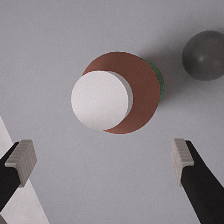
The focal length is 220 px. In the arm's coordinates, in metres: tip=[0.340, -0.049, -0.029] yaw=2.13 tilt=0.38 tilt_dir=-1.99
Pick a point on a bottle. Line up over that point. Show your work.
Bottle: pixel (115, 94)
Going straight down, the gripper lands at: (120, 130)
Gap right in the image ≈ 0.005 m, ignoring height (the point only appears left of the landing spot because of the viewpoint)
Gap up in the image ≈ 0.026 m
Image right, in the arm's axes = (cos(yaw), sin(yaw)) = (cos(2.13), sin(2.13)) = (-0.531, 0.848)
Image up, in the arm's axes = (-sin(yaw), cos(yaw)) = (-0.848, -0.531)
Move = gap right × image right + gap up × image up = 0.005 × (-0.531, 0.848) + 0.026 × (-0.848, -0.531) = (-0.025, -0.010) m
Goal = tip + move = (0.340, -0.049) + (-0.025, -0.010) = (0.315, -0.059) m
Length of the move = √((-0.025)² + (-0.010)²) = 0.027 m
Lined up before the move (within 0.02 m)? 0.027 ≥ 0.02, so no
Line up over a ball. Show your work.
Ball: pixel (208, 55)
Going straight down, the gripper lands at: (120, 130)
Gap right in the image ≈ 0.058 m
Gap up in the image ≈ 0.050 m
Image right, in the arm's axes = (cos(yaw), sin(yaw)) = (cos(2.13), sin(2.13)) = (-0.531, 0.848)
Image up, in the arm's axes = (-sin(yaw), cos(yaw)) = (-0.848, -0.531)
Move = gap right × image right + gap up × image up = 0.058 × (-0.531, 0.848) + 0.050 × (-0.848, -0.531) = (-0.073, 0.023) m
Goal = tip + move = (0.340, -0.049) + (-0.073, 0.023) = (0.267, -0.026) m
Length of the move = √((-0.073)² + 0.023²) = 0.077 m
Lined up before the move (within 0.02 m)? 0.077 ≥ 0.02, so no
